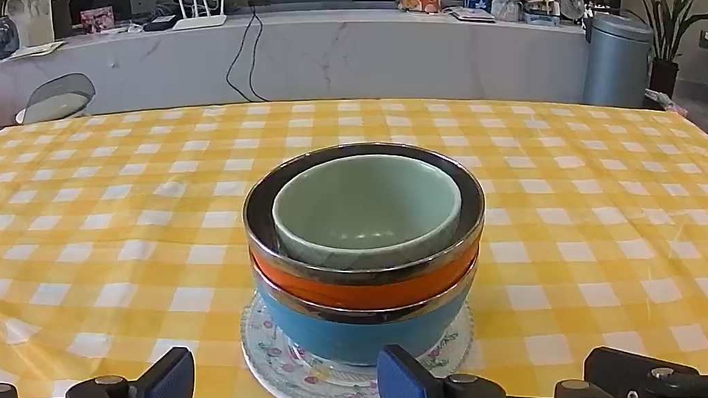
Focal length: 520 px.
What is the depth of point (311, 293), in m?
0.236
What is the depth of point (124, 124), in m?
0.708
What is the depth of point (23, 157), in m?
0.645
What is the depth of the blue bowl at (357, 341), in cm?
27.0
